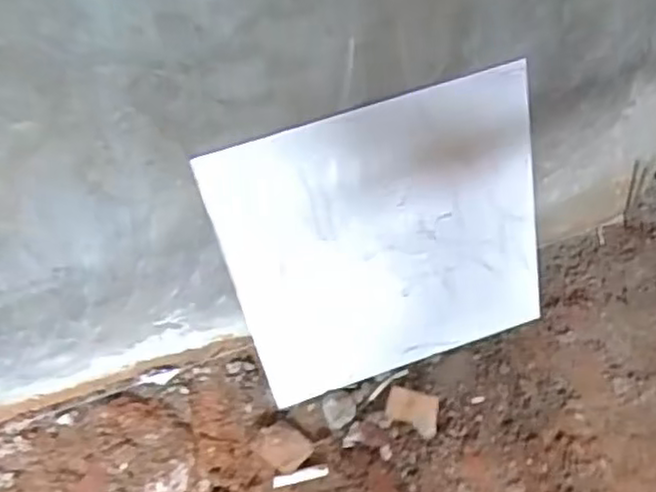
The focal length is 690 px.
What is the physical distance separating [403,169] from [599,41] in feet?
1.31

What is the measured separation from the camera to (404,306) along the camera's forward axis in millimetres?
1360

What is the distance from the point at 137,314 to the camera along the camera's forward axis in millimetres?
1364

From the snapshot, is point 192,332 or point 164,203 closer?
point 164,203

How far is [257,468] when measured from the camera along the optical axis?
137.3 cm

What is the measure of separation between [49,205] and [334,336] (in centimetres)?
58.3

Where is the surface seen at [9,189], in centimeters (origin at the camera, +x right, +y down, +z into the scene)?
(-47.4, -8.4, 103.9)

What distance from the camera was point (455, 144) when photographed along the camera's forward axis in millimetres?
1203

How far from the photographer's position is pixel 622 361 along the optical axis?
1418mm

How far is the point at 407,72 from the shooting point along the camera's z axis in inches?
43.49

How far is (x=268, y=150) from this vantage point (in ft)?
3.69

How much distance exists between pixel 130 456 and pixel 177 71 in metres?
0.79

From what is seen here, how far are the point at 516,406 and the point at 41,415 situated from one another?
3.188 ft

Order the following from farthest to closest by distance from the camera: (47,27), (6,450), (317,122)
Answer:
1. (6,450)
2. (317,122)
3. (47,27)

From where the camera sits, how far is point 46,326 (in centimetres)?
127.8

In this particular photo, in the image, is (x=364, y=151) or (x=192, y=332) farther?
(x=192, y=332)

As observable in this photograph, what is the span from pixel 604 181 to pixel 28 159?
114.3 centimetres

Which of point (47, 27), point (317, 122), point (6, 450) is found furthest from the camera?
point (6, 450)

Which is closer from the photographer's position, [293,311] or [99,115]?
[99,115]

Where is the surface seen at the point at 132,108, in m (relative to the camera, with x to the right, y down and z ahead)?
(-0.280, -0.197, 0.995)

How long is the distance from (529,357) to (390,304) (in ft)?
1.08

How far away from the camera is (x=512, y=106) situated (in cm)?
118.2

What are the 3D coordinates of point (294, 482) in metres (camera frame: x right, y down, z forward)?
(-0.064, 0.455, 1.333)
